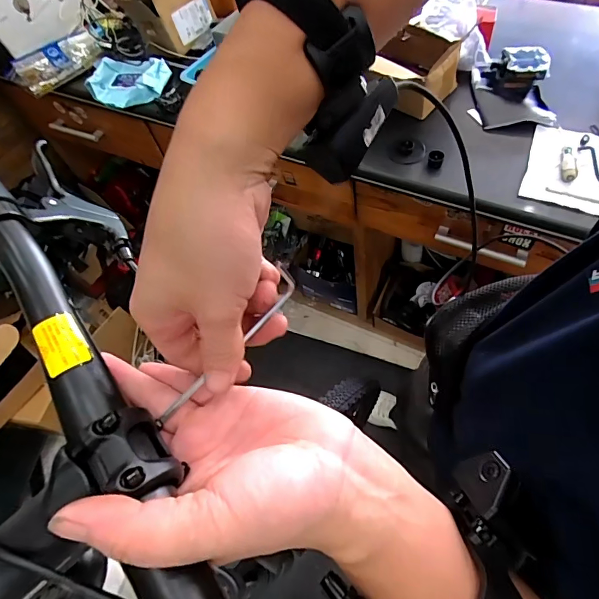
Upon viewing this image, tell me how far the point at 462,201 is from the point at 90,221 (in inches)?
24.78

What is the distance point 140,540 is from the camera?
17.8cm

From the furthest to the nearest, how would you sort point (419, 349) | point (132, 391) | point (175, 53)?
1. point (419, 349)
2. point (175, 53)
3. point (132, 391)

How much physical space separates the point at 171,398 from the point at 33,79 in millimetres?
1165

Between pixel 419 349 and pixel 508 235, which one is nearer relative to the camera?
pixel 508 235

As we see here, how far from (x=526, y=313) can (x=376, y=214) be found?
0.621 metres

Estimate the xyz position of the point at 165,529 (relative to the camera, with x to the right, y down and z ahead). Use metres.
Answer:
(-0.051, 0.089, 0.180)

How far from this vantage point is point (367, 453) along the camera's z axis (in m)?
0.224

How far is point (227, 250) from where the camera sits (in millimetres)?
185

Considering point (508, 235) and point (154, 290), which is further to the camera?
point (508, 235)

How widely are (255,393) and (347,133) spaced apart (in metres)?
0.161

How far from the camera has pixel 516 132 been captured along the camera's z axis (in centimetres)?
77.4

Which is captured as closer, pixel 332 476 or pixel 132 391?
pixel 332 476

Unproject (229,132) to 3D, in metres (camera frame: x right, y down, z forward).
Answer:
(-0.029, -0.073, 0.173)

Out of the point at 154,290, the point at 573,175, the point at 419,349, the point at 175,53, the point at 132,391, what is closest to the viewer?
the point at 154,290

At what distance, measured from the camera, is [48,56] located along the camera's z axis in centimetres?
102.4

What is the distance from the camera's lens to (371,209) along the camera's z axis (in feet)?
2.932

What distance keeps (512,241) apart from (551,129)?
25.1 centimetres

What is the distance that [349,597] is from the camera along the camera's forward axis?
0.210m

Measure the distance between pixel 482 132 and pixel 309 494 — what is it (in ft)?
2.707

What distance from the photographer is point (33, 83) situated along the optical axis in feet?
3.426

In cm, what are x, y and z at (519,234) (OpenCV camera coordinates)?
(42.9, -12.8, 74.6)

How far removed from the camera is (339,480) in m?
0.204
